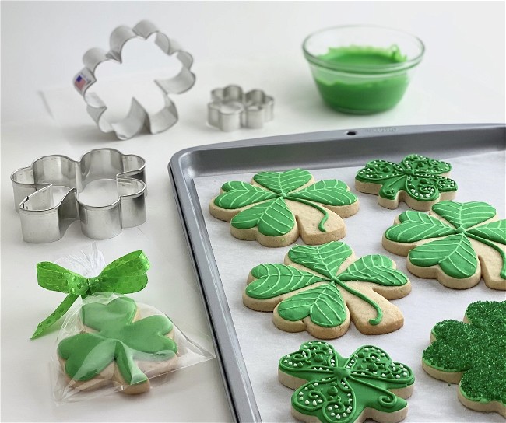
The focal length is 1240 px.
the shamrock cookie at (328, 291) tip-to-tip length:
95 mm
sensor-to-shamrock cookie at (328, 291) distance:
730 mm
